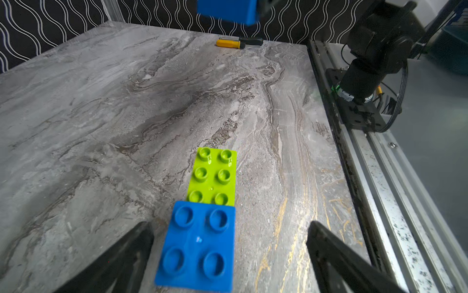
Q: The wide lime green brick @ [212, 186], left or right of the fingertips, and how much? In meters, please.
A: 0.013 m to the left, approximately.
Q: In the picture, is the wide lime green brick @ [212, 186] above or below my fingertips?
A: In the picture, the wide lime green brick @ [212, 186] is above the fingertips.
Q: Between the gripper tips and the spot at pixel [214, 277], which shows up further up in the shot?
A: In the shot, the gripper tips appear further up.
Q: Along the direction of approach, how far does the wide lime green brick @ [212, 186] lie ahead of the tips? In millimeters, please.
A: Approx. 23 mm.
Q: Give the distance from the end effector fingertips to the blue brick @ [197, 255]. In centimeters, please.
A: The gap is 2.8 cm.
